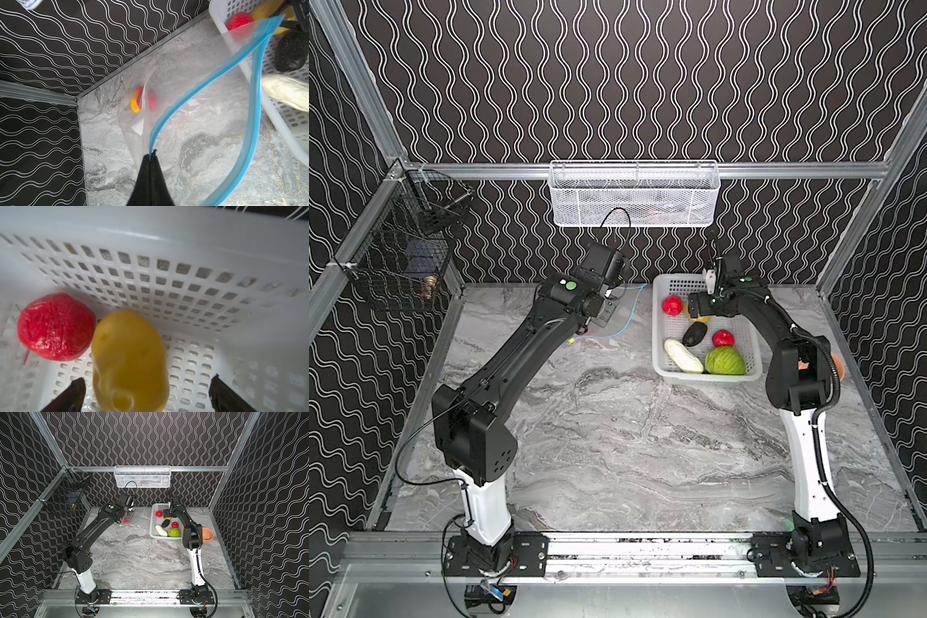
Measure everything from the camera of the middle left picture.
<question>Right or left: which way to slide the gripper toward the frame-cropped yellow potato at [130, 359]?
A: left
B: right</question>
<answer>A</answer>
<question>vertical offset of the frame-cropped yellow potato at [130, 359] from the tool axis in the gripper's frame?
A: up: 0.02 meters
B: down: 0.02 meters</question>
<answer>A</answer>
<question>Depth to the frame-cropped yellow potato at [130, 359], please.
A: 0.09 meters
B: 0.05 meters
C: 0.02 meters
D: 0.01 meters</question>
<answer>A</answer>
